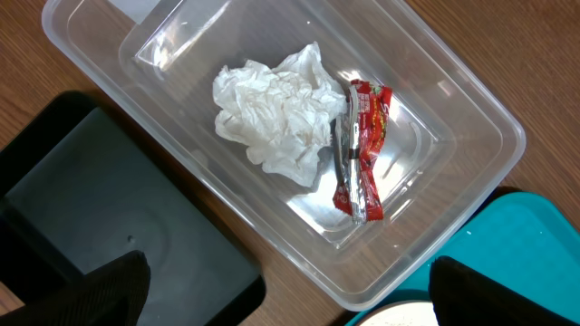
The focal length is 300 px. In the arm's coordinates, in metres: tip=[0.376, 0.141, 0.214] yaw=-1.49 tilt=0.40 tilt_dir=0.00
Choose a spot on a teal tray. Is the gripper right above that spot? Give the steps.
Teal tray: pixel (517, 244)
Spot straight below the gripper: (283, 183)
Gap right in the image ≈ 0.261 m
Gap up in the image ≈ -0.065 m
Image right, in the arm's axes = (cos(yaw), sin(yaw)) = (cos(-1.49), sin(-1.49)) = (0.081, -0.997)
Image up, in the arm's axes = (-sin(yaw), cos(yaw)) = (0.997, 0.081)
Move = gap right × image right + gap up × image up = 0.261 × (0.081, -0.997) + (-0.065) × (0.997, 0.081) = (-0.044, -0.265) m
New position = tip + move = (0.376, 0.141) + (-0.044, -0.265) = (0.332, -0.124) m
Distance to move = √((-0.044)² + (-0.265)²) = 0.269 m
Lined up (within 0.02 m)? 0.269 ≥ 0.02, so no
